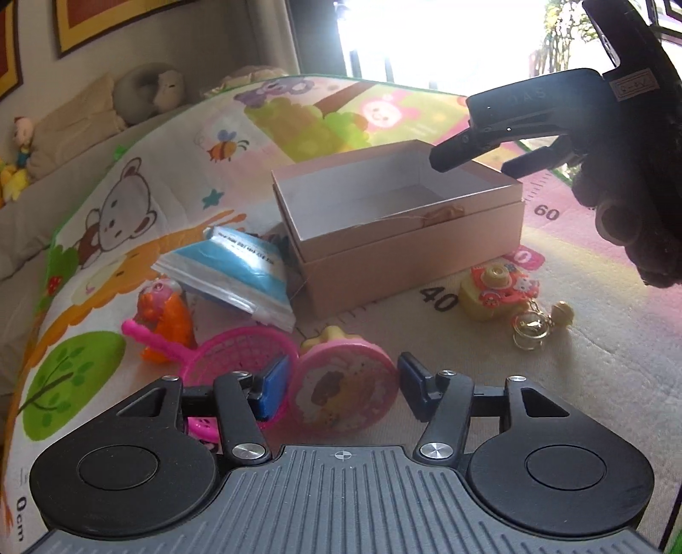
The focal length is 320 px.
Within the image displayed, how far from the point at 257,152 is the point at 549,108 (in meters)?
0.510

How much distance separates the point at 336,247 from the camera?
21.3 cm

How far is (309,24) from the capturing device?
2.873 feet

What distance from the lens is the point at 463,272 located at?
259 mm

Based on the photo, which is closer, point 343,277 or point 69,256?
point 343,277

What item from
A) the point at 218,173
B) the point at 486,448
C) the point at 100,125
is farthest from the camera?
the point at 100,125

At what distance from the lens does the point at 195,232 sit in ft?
1.386

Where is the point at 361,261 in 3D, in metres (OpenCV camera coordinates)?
(0.015, -0.013, 0.224)

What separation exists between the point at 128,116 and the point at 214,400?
52.33 inches

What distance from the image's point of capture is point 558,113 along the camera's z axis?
0.373 ft

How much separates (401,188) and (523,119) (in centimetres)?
29.4

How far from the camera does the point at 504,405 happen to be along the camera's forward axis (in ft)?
0.269

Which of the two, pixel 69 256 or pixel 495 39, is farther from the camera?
pixel 495 39

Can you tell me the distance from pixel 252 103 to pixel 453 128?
1.279 ft

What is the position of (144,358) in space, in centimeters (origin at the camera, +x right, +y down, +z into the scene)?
(-16.1, 6.4, 21.9)

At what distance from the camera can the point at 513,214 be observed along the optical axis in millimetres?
245

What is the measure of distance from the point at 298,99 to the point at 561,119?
54.1cm

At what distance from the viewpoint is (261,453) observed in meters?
0.061

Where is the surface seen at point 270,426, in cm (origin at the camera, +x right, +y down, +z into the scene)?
(-4.2, 8.6, 17.1)

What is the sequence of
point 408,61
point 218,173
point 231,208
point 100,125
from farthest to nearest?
point 408,61, point 100,125, point 218,173, point 231,208

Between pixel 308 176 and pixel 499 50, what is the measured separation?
218.6 centimetres

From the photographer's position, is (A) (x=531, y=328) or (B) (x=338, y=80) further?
(B) (x=338, y=80)

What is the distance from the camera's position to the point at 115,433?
5.6 centimetres
